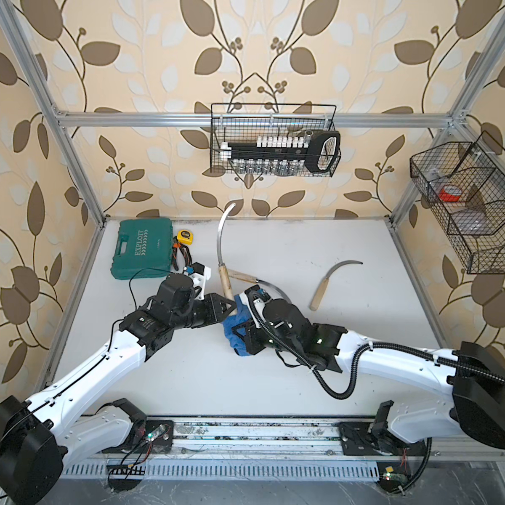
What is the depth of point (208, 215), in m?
1.25
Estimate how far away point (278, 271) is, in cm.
106.5
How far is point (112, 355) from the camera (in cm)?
50.9
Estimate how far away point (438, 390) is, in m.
0.46
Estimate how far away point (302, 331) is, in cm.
61.2
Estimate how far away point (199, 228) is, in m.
1.22
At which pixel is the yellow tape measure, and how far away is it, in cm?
(184, 236), 115.1 cm
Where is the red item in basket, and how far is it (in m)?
(444, 196), 0.825 m
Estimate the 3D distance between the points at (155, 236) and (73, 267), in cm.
30.2
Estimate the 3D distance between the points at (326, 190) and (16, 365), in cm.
112.1
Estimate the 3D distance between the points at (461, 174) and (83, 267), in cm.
125.5
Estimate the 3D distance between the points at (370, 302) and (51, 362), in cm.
100.0
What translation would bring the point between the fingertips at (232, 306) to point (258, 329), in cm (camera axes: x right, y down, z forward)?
5.9, 3.8, -7.4
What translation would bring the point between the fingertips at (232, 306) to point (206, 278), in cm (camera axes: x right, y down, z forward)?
-6.0, -7.3, -3.8
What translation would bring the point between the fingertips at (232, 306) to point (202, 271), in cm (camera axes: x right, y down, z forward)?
-7.1, -9.1, -3.7
